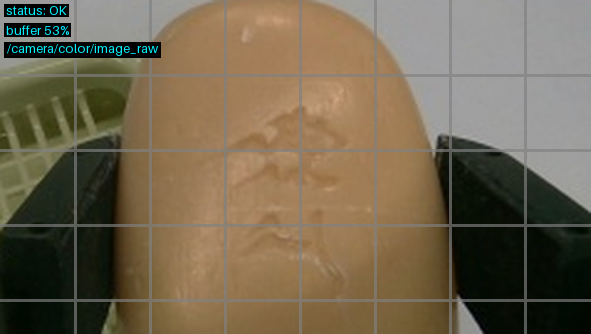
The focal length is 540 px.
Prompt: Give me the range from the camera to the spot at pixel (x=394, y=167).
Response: 86 millimetres

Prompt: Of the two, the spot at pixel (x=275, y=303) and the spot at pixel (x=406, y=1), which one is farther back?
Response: the spot at pixel (x=406, y=1)

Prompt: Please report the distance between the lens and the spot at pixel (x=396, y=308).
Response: 79 millimetres

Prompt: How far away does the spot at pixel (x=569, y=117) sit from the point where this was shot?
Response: 249 millimetres

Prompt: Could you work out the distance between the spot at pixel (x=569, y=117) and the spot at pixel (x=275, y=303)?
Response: 216 millimetres

